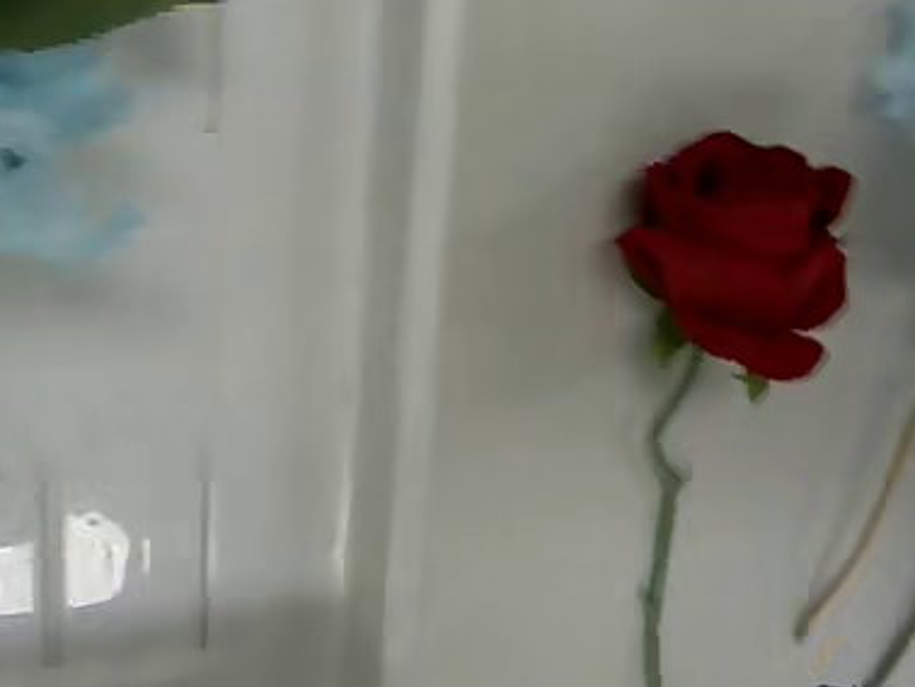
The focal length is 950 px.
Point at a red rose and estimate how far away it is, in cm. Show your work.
Position in the image: (739, 252)
Endpoints: (700, 347), (782, 148)
Size in pixels = sqrt((782 - 700)**2 + (347 - 148)**2) = 215 px
Real size ~ 7.9 cm
Distance = focal length * real size / size in pixels = 950 * 7.9 / 215 = 34.9 cm
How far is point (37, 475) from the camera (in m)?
0.297
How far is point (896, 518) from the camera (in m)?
0.456
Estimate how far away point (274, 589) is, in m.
0.336
